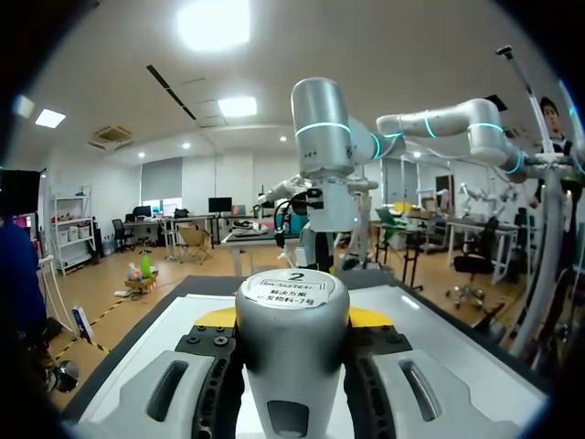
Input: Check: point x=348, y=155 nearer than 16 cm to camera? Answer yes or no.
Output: no
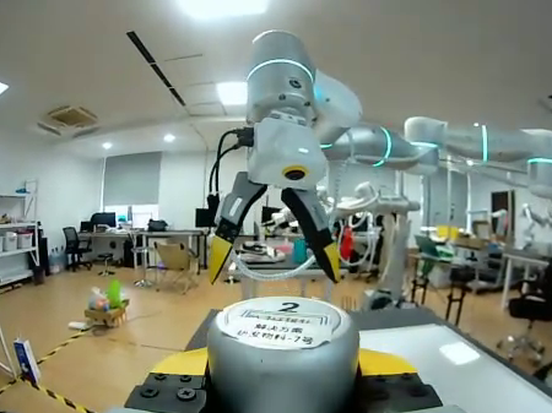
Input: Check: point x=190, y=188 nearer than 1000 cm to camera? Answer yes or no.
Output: yes
